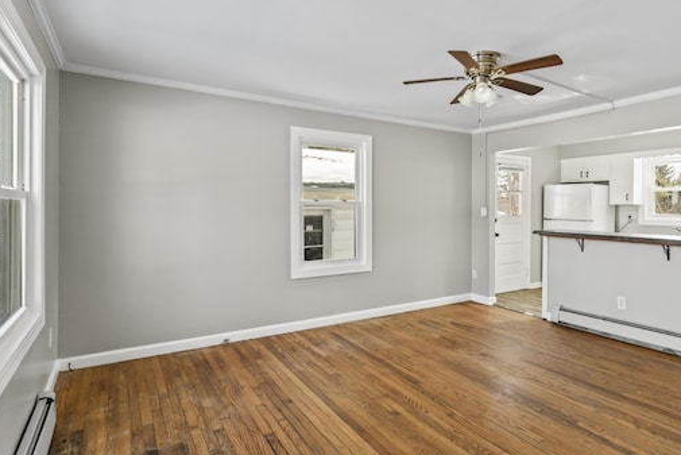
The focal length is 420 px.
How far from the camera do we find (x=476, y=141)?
5790 millimetres

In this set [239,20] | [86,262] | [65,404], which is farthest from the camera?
[86,262]

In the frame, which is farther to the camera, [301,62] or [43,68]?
[301,62]

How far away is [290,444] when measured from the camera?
2.50 metres

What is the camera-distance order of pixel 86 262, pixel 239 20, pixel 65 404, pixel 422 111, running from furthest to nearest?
pixel 422 111 > pixel 86 262 > pixel 65 404 > pixel 239 20

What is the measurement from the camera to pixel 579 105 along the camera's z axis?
14.1ft

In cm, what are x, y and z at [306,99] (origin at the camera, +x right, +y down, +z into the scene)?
(-34, -134, 433)

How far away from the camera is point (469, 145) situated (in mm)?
5845

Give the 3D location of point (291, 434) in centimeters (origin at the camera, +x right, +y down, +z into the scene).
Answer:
(-28, 123, 261)

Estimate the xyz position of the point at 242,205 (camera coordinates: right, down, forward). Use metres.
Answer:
(-0.97, -0.22, 4.24)

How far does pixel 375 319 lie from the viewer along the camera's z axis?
5.07 m

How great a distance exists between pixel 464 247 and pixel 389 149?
73.5 inches

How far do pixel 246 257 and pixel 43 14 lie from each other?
2476 millimetres

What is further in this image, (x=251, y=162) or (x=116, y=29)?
(x=251, y=162)

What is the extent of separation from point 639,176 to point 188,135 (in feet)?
19.6

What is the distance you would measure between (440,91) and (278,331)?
295 cm

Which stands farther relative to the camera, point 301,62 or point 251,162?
point 251,162

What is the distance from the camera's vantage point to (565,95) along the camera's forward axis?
392 cm

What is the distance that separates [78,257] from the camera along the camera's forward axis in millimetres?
3601

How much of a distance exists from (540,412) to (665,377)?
138 centimetres

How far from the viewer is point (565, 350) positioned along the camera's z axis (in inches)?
154

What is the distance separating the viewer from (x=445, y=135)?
5.60m

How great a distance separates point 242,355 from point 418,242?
8.71 feet
